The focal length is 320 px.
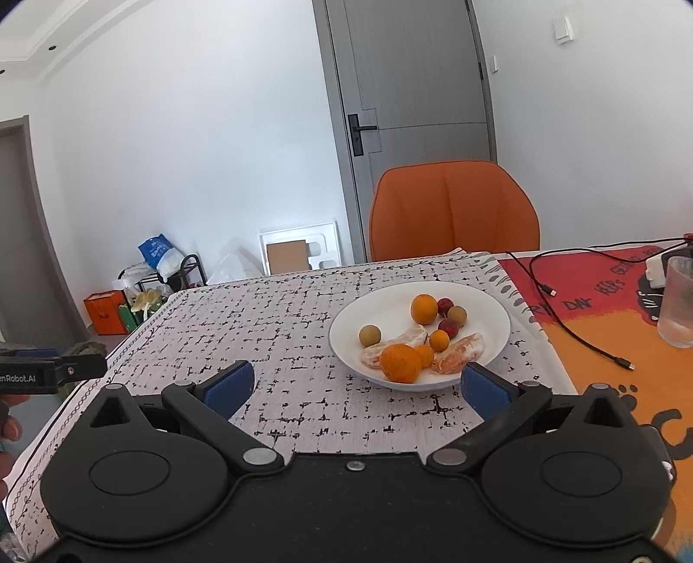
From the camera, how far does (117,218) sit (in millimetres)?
1855

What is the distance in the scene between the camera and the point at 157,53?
137.1 centimetres

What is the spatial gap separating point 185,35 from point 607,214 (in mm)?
2347

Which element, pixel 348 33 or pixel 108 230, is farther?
pixel 108 230

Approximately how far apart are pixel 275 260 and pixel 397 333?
1.592m

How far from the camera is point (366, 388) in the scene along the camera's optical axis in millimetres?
327

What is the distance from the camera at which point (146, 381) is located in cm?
37.3

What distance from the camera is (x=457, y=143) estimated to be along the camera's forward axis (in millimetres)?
1603

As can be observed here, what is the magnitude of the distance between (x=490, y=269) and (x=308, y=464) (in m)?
0.519

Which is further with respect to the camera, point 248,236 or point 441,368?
point 248,236

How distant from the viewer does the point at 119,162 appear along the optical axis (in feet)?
5.506

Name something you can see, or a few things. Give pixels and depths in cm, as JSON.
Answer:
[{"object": "counter", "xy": [302, 328], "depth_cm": 44.7}, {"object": "fruits", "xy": [400, 363], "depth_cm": 30.2}]

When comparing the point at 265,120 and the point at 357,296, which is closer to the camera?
the point at 357,296

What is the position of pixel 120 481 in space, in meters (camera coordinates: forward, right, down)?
(0.039, -0.043, 0.036)

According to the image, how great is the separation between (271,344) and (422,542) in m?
0.409

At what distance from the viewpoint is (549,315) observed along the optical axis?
0.387 meters

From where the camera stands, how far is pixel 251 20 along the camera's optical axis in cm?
132.4

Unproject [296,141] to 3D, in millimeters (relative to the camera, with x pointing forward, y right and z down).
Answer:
(1652, -329, -802)
